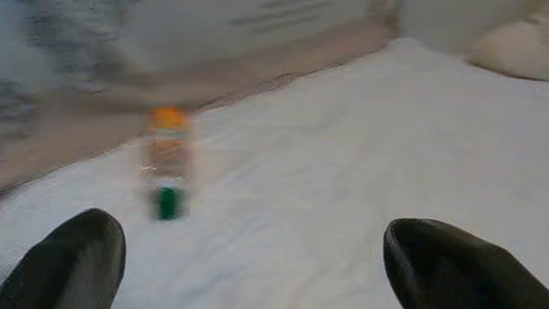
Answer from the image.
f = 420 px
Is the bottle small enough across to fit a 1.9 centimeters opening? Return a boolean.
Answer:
false
